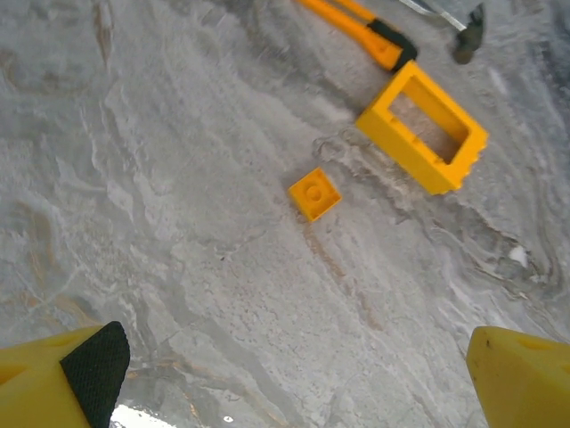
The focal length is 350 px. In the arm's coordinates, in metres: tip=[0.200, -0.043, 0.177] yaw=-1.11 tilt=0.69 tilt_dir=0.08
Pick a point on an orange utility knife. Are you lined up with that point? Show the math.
Orange utility knife: at (386, 45)
Going straight down, the gripper lands at: (227, 304)
Error right in the picture ≈ 0.133 m
Error up in the picture ≈ 0.222 m
Picture right, in the arm's axes = (cos(yaw), sin(yaw)) = (cos(-1.11), sin(-1.11)) = (0.445, -0.896)
Picture up, in the arm's axes = (-sin(yaw), cos(yaw)) = (0.896, 0.445)
Move = error right × picture right + error up × picture up = 0.133 × (0.445, -0.896) + 0.222 × (0.896, 0.445) = (0.258, -0.020) m
Goal = tip + move = (0.200, -0.043) + (0.258, -0.020) = (0.458, -0.063) m
Length of the move = √(0.258² + (-0.020)²) = 0.259 m
Lined up (within 0.02 m)? 0.259 ≥ 0.02, so no
